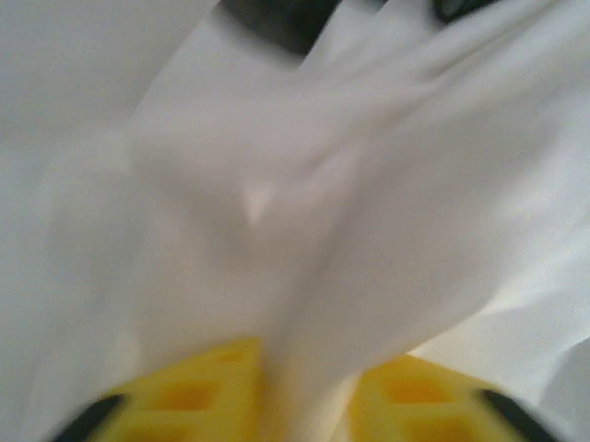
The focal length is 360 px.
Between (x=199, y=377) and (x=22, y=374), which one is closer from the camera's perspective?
(x=199, y=377)

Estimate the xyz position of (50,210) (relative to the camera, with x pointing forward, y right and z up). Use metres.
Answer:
(0.130, -0.089, 0.004)

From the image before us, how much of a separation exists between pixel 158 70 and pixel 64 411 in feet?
0.431

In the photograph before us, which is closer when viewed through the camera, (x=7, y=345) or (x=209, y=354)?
(x=209, y=354)

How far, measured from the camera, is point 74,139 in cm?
13.3

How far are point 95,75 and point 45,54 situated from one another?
1.7 centimetres

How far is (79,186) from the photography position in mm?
132

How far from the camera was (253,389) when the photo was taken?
2.96 inches

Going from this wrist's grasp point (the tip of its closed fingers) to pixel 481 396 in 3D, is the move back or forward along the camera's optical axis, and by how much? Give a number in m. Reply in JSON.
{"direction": "back", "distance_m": 0.032}

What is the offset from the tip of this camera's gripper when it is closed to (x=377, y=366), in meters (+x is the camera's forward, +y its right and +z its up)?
(-0.020, 0.015, 0.005)

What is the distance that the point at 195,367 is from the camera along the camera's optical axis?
74 millimetres

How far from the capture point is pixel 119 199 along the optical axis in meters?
0.132

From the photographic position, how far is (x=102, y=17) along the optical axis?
0.138m

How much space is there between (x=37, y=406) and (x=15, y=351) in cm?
2.1

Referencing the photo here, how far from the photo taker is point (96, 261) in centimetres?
13.2

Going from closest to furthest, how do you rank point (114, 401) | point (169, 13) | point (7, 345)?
point (114, 401) → point (7, 345) → point (169, 13)

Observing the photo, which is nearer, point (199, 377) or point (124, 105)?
point (199, 377)

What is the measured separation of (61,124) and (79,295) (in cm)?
6.3

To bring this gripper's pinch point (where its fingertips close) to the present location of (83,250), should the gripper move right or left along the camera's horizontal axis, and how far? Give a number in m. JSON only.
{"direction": "left", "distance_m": 0.080}

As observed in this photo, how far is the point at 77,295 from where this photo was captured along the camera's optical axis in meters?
0.131

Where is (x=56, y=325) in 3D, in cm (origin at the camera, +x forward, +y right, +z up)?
(12.9, -8.6, -3.8)

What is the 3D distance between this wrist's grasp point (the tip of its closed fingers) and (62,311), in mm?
93

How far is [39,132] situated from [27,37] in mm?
34

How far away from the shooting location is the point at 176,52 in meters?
0.146

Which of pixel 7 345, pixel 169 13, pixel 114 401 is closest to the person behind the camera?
pixel 114 401

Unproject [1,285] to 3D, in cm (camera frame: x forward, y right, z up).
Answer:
(12.4, -10.1, -2.3)
